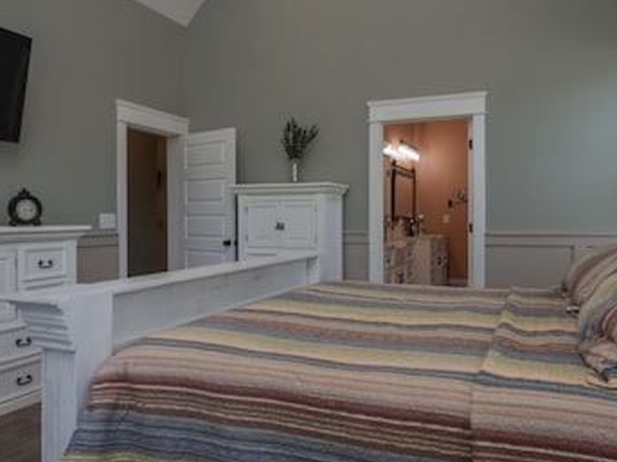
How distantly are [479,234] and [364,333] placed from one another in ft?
8.79

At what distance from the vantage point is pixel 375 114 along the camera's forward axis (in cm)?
438

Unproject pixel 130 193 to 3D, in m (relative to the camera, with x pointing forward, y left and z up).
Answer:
(6.02, 2.06, 0.44)

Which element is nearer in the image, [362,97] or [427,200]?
[362,97]

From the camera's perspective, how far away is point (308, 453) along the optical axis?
125 cm

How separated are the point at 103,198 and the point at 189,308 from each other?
259 centimetres

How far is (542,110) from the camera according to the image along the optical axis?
3.88m

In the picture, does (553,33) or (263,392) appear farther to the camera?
(553,33)

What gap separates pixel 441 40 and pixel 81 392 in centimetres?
380

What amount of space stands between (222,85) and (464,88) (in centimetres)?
231

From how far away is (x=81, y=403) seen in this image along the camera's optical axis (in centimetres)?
148

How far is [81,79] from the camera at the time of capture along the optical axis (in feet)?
13.2

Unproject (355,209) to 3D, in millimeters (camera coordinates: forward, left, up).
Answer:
(4516, -417, 193)

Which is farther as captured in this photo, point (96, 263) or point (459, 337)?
point (96, 263)

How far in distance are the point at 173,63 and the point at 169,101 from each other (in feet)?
1.23

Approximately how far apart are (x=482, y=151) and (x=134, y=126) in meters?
2.98

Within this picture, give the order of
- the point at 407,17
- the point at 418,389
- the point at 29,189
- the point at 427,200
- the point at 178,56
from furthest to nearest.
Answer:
the point at 427,200, the point at 178,56, the point at 407,17, the point at 29,189, the point at 418,389

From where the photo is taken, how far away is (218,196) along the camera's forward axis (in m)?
4.76

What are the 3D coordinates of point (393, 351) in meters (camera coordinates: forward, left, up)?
(1.48, -0.24, -0.34)

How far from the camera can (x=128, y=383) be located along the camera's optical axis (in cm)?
144

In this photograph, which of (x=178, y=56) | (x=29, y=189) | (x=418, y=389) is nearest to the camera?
(x=418, y=389)

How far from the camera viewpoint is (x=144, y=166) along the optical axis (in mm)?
6198

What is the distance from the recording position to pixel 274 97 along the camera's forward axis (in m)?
4.81
